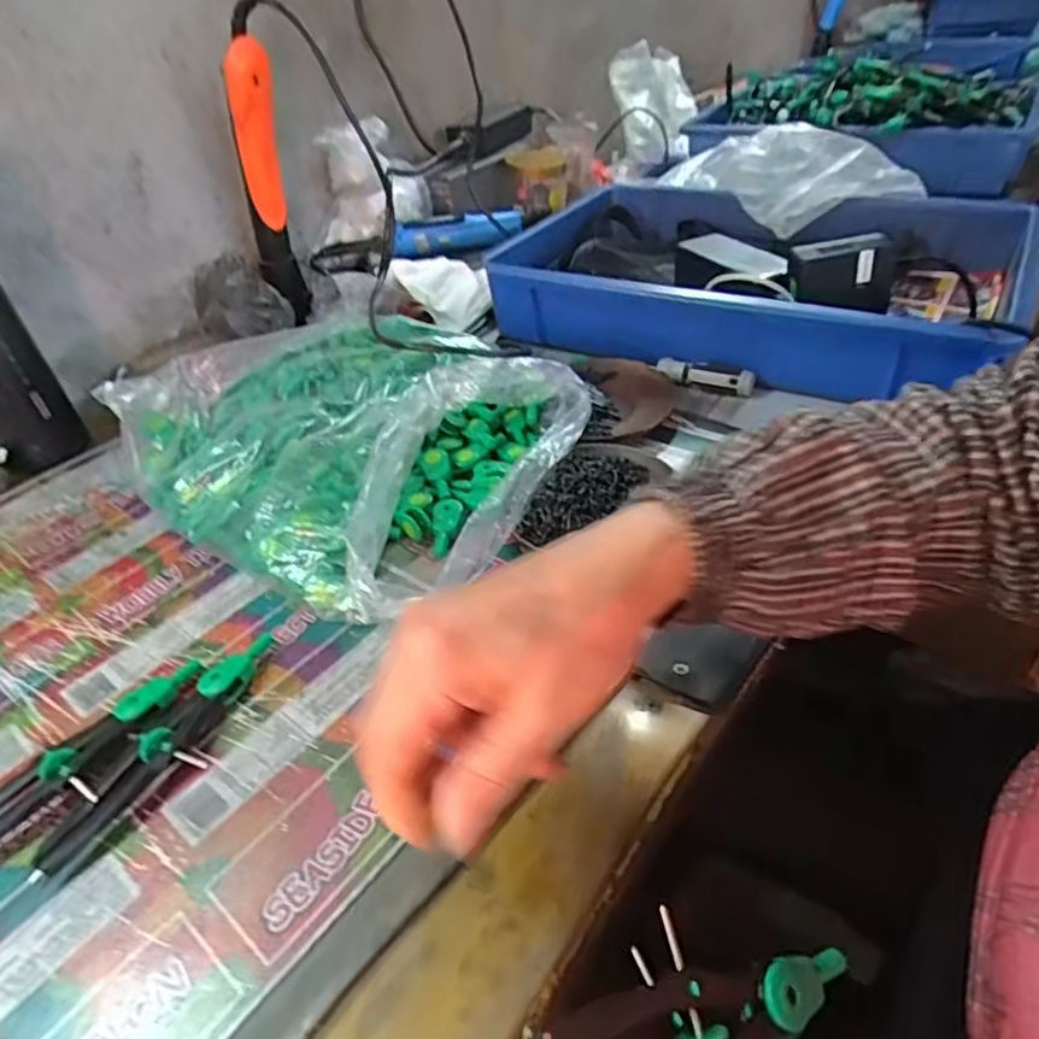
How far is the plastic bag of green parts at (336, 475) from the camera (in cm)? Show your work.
Edge pixels: (97, 392), (536, 491)
Physical size ≈ 32.0 cm
Apparent size = √((536 − 97)² + (491 − 392)²) = 450 px
Focal length ≈ 690 px
Depth = focal length × physical size ÷ apparent size = 690 × 32.0 ÷ 450 = 49.1 cm
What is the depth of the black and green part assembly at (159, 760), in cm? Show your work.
Edge pixels: (32, 864), (274, 642)
Physical size ≈ 16.2 cm
Apparent size = √((274 − 32)² + (864 − 642)²) = 328 px
Depth = focal length × physical size ÷ apparent size = 690 × 16.2 ÷ 328 = 34.1 cm
